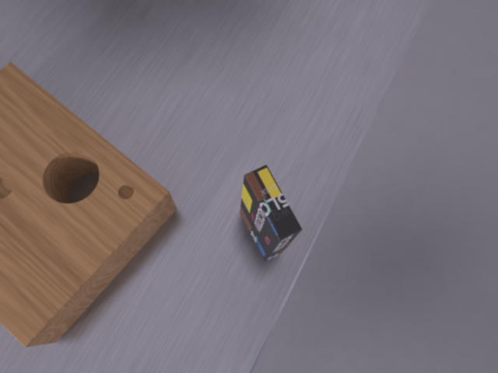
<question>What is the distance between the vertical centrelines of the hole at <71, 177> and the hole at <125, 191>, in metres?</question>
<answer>0.043</answer>
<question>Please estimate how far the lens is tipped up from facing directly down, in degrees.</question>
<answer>18</answer>
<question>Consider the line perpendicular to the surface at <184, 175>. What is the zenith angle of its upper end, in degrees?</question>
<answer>0</answer>
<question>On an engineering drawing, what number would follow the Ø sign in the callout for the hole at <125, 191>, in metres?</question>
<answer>0.011</answer>
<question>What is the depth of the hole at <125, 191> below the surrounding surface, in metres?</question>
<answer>0.005</answer>
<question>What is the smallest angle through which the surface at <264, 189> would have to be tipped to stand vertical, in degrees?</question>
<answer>90</answer>
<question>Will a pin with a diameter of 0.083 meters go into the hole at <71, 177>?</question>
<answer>No.</answer>
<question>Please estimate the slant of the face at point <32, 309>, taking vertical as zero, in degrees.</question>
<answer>90</answer>
